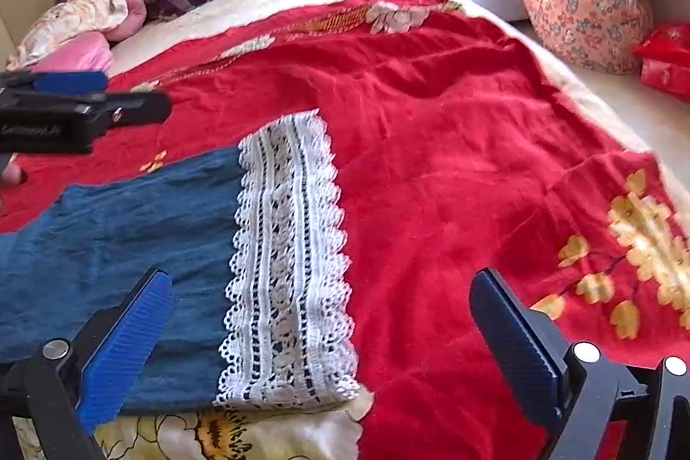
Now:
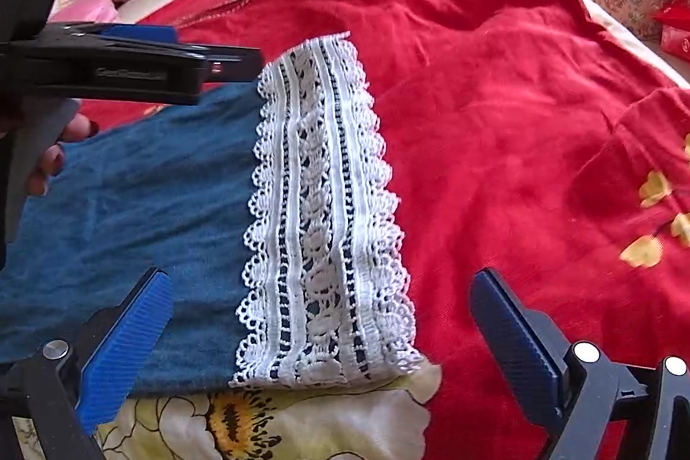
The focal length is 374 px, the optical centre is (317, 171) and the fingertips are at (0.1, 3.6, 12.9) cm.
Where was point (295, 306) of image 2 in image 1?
[264, 346]
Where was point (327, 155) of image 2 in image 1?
[292, 224]
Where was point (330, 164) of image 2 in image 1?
[295, 233]
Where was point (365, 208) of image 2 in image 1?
[319, 271]
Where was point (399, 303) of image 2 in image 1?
[339, 346]
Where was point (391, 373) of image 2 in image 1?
[336, 398]
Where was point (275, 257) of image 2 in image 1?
[249, 307]
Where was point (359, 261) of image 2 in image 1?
[311, 313]
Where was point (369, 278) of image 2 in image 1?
[317, 326]
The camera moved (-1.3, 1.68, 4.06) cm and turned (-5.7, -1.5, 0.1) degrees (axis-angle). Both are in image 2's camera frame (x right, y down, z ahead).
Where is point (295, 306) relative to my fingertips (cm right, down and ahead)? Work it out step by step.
Same point in image 1: (264, 346)
Lens distortion: too large to triangulate
Estimated depth ≈ 13.5 cm
Right of the camera ≈ -0.8 cm
Down from the camera ≈ 5.1 cm
Offset = (right, down, depth) − fingertips = (-0.8, 5.1, 13.5) − (0.1, 3.6, 12.9) = (-0.9, 1.5, 0.6) cm
Between the fingers? maybe
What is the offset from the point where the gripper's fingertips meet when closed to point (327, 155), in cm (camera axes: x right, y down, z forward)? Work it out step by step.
Same point in image 1: (292, 224)
Lens distortion: small
Without the rotation = (292, 224) rotated by (5.7, 1.5, -0.1) degrees = (302, 186)
Parallax in y = 186 − 155 = 31 px
Pixels from centre = 186 − 171 = 15 px
Depth = (focal length × move down − pixels from centre × move ahead) / parallax = (374 × 1.68 − 15 × 4.06) / 31 = (628.32 − 60.9) / 31 = 567.42 / 31 = 18.3 cm
Right of the camera = (x − centre x) × depth / focal length = (327 − 317) × 18.3 / 374 = 0.5 cm
Down from the camera = (y − centre y) × depth / focal length = (155 − 171) × 18.3 / 374 = -0.8 cm
Offset = (right, down, depth) − fingertips = (0.5, -0.8, 18.3) − (0.1, 3.6, 12.9) = (0.4, -4.4, 5.4) cm
Between the fingers? no
